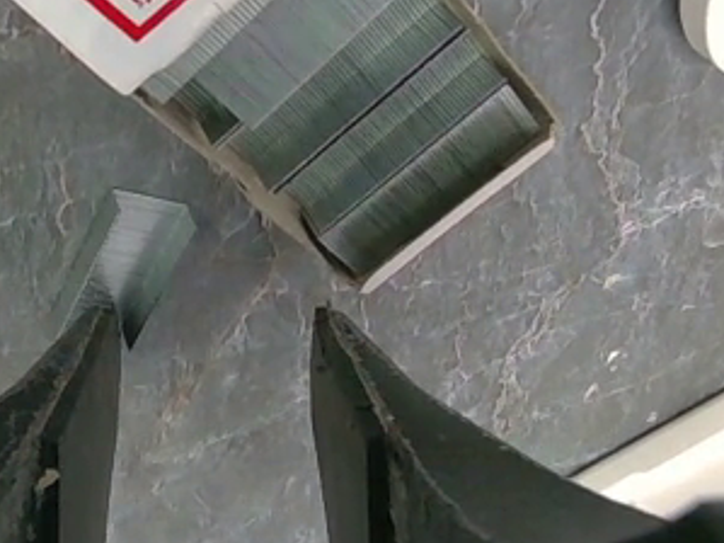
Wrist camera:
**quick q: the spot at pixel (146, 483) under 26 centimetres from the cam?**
Yes.

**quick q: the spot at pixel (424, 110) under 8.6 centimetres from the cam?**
No.

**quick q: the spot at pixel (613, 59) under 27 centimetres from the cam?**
Yes.

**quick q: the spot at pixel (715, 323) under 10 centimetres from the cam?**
No.

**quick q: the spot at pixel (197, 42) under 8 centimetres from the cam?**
No.

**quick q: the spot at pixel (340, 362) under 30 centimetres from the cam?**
Yes.

